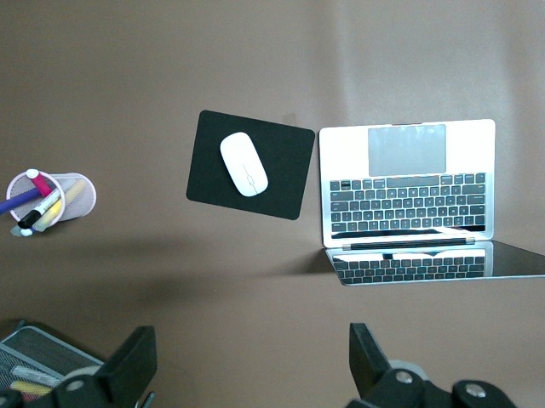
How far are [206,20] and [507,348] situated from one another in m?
0.80

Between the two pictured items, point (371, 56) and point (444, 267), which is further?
point (371, 56)

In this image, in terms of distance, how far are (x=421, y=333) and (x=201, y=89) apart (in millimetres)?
597

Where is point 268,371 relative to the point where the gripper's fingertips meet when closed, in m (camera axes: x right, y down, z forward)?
(-0.002, 0.249, 0.459)

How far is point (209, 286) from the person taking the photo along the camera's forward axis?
61.0 cm

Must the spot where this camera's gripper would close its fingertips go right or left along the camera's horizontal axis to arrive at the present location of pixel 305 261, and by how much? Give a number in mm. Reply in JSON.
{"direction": "right", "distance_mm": 65}

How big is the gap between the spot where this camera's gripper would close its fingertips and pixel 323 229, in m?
0.44

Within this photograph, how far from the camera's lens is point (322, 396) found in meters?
0.63

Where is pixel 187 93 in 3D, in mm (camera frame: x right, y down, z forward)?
(-153, -200, 576)

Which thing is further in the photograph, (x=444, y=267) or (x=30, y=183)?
(x=30, y=183)

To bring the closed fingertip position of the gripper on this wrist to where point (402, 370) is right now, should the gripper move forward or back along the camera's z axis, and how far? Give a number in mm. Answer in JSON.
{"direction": "back", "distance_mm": 55}

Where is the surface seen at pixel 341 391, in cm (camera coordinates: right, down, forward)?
(12.5, 35.1, 62.4)

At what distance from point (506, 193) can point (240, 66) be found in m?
0.52

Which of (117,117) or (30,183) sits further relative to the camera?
(117,117)

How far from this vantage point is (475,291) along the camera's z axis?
1.963 ft

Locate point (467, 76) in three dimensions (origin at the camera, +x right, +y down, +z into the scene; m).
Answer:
(0.329, -0.226, 0.561)

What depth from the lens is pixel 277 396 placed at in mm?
628

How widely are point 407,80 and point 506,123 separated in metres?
0.19

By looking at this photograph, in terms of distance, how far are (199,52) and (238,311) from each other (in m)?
0.47

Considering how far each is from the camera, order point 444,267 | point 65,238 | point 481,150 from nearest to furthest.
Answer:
point 444,267, point 481,150, point 65,238

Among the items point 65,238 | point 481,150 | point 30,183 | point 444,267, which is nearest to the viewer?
point 444,267

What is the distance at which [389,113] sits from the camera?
1.874ft

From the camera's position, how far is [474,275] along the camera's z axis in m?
0.38

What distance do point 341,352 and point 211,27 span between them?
2.065 feet

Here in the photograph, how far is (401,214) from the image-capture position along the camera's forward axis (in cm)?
58.3

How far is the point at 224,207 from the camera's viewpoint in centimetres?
59.5

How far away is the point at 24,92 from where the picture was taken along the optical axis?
583mm
